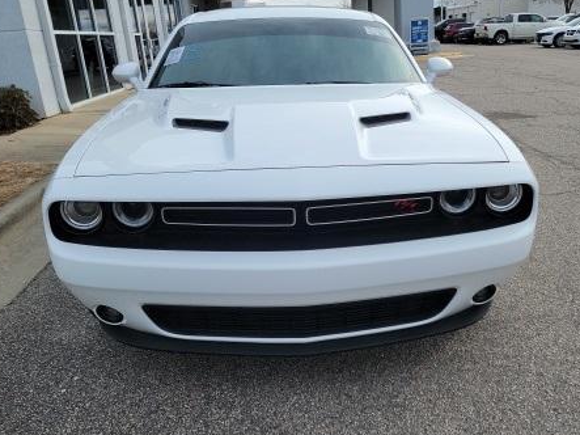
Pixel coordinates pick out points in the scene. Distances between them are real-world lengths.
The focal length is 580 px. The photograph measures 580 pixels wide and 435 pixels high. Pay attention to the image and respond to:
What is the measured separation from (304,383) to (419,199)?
37.9 inches

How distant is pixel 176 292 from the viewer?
2131 mm

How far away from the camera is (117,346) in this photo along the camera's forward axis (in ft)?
9.46

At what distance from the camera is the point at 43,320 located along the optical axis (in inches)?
127

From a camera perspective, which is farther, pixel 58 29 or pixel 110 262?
pixel 58 29

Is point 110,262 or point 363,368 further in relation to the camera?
point 363,368

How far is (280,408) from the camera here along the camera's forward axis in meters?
2.36

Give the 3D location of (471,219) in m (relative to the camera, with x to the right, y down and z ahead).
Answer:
(0.74, 0.01, 2.30)

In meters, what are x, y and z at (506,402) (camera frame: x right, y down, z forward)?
(0.88, 0.76, 2.31)

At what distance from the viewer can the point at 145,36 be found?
17.1 m

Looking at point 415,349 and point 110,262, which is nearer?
point 110,262

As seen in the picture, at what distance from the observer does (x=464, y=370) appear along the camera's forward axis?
254cm

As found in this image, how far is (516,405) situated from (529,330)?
0.63 m

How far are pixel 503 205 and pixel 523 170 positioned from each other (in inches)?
6.4

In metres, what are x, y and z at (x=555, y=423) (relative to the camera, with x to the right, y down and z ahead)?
(1.03, 0.80, 2.18)

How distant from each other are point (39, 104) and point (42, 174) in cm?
404

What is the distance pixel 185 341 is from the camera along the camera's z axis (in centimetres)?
229

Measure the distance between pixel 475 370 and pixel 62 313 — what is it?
7.36 ft

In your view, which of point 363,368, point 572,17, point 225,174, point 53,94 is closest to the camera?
point 225,174

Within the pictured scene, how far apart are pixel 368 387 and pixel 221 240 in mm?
922

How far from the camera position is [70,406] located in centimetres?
244

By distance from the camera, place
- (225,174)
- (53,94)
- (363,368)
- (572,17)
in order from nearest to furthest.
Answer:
(225,174) < (363,368) < (53,94) < (572,17)

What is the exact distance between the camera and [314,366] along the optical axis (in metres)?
2.62
